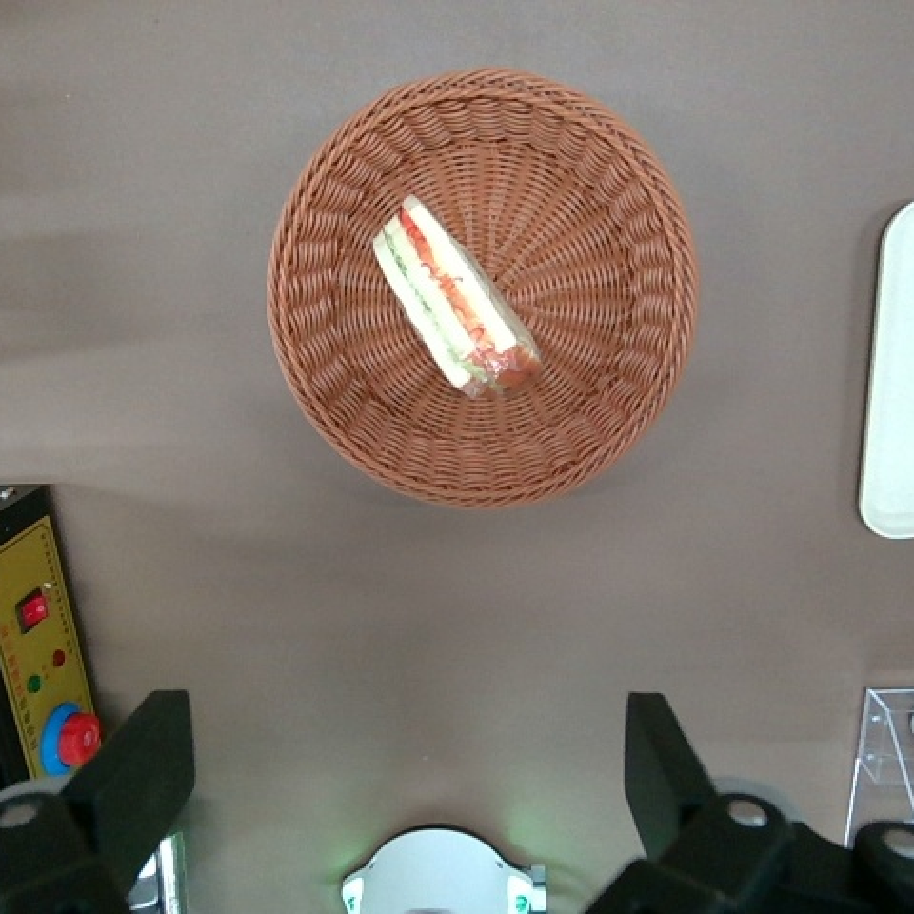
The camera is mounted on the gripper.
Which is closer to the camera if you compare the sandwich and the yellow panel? the sandwich
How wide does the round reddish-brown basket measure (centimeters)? about 29.1 centimeters
